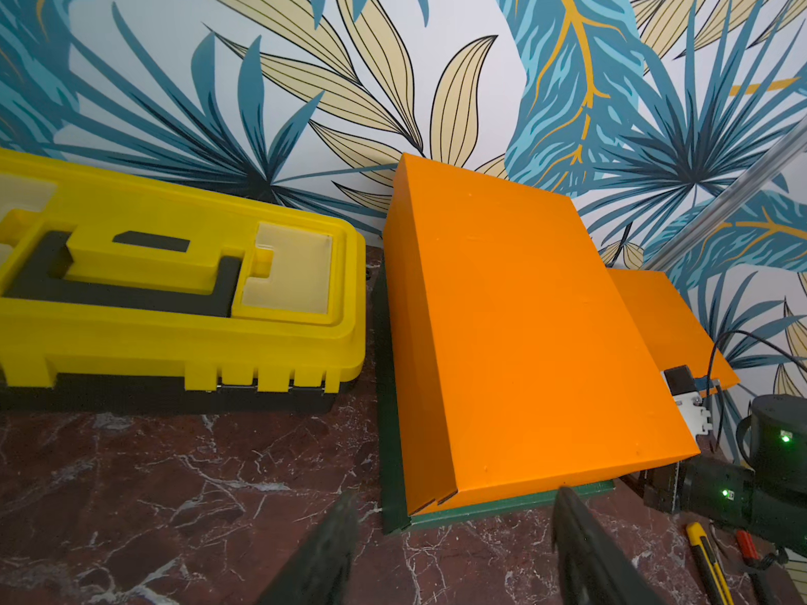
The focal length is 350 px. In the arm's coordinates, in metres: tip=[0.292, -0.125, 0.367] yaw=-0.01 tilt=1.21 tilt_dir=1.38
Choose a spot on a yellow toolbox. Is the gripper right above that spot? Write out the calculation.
Yellow toolbox: at (130, 276)
Spot straight below the gripper: (303, 585)
Gap right in the picture ≈ -0.199 m
Gap up in the picture ≈ 0.176 m
Picture right, in the arm's axes = (cos(yaw), sin(yaw)) = (cos(-0.01), sin(-0.01)) = (1.000, -0.010)
Picture up, in the arm's axes = (-sin(yaw), cos(yaw)) = (0.010, 1.000)
Move = gap right · picture right + gap up · picture up = -0.199 · (1.000, -0.010) + 0.176 · (0.010, 1.000) = (-0.197, 0.178) m
New position = tip + move = (0.292, -0.125) + (-0.197, 0.178) = (0.095, 0.053) m
Distance to move = √((-0.197)² + 0.178²) = 0.266 m
Lined up (within 0.02 m)? 0.266 ≥ 0.02, so no
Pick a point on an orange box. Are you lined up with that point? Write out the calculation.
Orange box: at (537, 405)
Spot straight below the gripper: (303, 585)
Gap right in the picture ≈ 0.126 m
Gap up in the picture ≈ 0.100 m
Picture right, in the arm's axes = (cos(yaw), sin(yaw)) = (cos(-0.01), sin(-0.01)) = (1.000, -0.010)
Picture up, in the arm's axes = (-sin(yaw), cos(yaw)) = (0.010, 1.000)
Move = gap right · picture right + gap up · picture up = 0.126 · (1.000, -0.010) + 0.100 · (0.010, 1.000) = (0.127, 0.099) m
New position = tip + move = (0.292, -0.125) + (0.127, 0.099) = (0.419, -0.026) m
Distance to move = √(0.127² + 0.099²) = 0.161 m
Lined up (within 0.02 m)? 0.161 ≥ 0.02, so no
